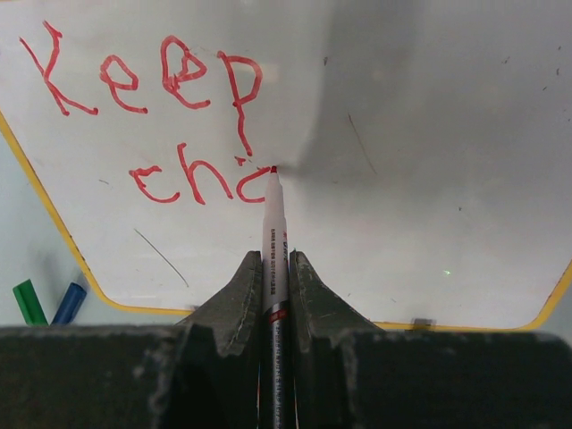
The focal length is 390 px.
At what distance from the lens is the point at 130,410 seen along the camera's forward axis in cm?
3.0

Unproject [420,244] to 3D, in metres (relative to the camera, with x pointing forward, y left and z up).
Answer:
(0.204, -0.071, -0.016)

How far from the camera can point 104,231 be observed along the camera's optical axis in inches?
9.05

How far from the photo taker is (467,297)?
0.733 ft

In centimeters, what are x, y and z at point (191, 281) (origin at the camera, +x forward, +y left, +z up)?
(24.8, 6.1, -4.4)

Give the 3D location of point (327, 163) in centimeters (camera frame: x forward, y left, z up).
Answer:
(18.1, -1.9, 2.4)

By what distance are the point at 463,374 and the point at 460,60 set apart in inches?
5.70

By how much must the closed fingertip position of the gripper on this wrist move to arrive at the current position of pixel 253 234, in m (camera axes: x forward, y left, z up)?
(0.066, 0.015, 0.007)

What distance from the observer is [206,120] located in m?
0.176

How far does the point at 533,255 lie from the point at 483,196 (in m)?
0.049

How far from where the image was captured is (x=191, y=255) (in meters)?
0.232

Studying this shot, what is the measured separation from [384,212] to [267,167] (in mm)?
63

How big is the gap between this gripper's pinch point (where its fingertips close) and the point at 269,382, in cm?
6.1

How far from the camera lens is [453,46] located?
14.4 cm

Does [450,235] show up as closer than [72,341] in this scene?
No

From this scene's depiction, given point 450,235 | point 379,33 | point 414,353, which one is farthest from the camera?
point 450,235

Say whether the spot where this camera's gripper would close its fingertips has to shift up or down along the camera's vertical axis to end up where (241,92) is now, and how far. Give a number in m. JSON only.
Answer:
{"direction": "up", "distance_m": 0.070}

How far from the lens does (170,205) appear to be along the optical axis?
0.688 ft

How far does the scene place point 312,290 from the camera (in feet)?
0.329

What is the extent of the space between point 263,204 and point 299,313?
116 mm

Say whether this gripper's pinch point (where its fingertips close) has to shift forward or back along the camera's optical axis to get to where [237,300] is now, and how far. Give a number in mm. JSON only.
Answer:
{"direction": "back", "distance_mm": 56}

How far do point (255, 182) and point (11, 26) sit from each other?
123 mm

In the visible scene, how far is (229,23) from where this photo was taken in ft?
0.488

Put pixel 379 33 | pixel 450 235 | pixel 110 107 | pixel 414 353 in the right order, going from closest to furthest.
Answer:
pixel 414 353
pixel 379 33
pixel 110 107
pixel 450 235

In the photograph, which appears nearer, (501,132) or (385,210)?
(501,132)

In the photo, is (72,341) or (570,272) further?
(570,272)

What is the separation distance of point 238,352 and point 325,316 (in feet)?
0.089
